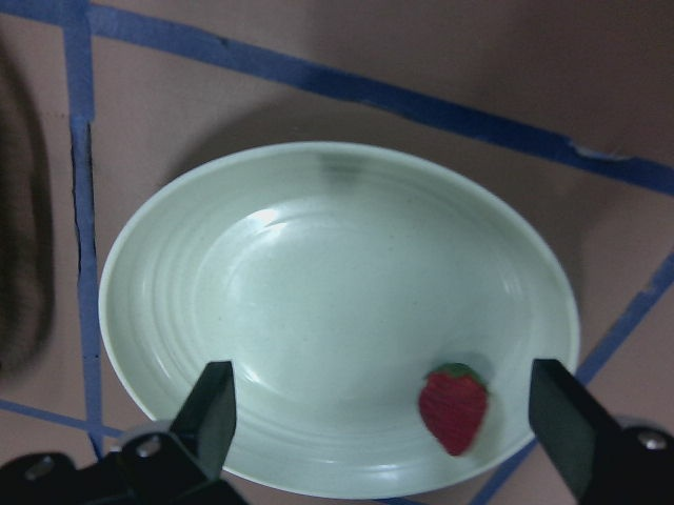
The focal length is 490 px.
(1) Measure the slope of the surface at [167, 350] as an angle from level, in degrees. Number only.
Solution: 25
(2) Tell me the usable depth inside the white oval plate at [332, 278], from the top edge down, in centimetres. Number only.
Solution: 2.2
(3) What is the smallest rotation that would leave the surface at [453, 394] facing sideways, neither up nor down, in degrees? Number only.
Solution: 64
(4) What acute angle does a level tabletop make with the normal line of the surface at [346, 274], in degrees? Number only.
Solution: 88
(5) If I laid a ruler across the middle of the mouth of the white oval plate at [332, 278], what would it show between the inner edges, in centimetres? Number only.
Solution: 19.1
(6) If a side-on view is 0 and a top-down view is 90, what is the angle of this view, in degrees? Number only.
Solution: 55
